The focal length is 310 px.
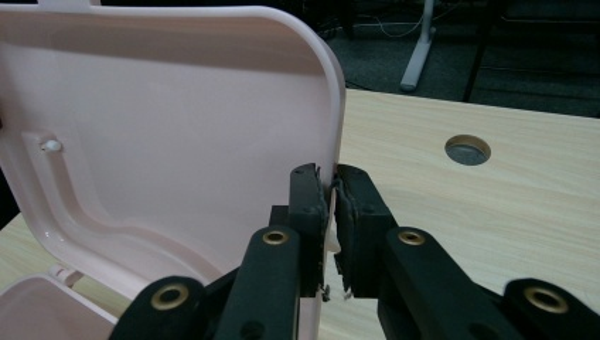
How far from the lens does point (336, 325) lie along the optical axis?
0.891 ft

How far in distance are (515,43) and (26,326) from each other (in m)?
1.857

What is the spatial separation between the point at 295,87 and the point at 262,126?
25 millimetres

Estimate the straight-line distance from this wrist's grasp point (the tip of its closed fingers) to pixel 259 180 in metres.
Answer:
0.042

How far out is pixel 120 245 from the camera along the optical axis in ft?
0.643

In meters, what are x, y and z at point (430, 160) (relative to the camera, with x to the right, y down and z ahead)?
(0.157, -0.012, 0.363)

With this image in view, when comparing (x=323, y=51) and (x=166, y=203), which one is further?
(x=166, y=203)

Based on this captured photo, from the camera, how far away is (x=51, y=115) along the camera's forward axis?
7.57 inches

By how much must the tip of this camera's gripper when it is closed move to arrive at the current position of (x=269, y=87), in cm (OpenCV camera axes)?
(-2.1, -4.1, 0.9)

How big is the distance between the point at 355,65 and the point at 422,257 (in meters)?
1.628

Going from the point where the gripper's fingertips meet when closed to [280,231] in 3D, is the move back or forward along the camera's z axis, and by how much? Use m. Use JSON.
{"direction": "back", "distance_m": 0.041}

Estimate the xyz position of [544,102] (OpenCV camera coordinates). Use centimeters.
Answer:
(95.2, -26.3, 118.0)

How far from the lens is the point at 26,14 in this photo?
6.78 inches

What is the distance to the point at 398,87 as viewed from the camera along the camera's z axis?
140.4 centimetres

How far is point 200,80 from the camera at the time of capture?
0.144 metres

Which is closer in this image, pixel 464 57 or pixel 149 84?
pixel 149 84

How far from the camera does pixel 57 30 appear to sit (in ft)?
0.566

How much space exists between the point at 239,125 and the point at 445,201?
10.54 inches

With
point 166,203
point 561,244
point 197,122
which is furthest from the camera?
point 561,244

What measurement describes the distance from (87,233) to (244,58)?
17.2 centimetres

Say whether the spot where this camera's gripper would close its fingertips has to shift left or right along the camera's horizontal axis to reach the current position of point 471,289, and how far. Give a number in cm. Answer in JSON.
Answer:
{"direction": "right", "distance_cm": 2.1}

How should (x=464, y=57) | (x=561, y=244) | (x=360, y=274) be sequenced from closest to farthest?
(x=360, y=274) < (x=561, y=244) < (x=464, y=57)

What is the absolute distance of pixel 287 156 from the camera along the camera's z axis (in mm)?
128

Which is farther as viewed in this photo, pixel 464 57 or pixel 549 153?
pixel 464 57

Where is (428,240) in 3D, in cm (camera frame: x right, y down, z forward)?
(2.9, 1.6, 6.9)

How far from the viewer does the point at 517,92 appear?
123.4 cm

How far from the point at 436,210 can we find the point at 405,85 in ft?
3.834
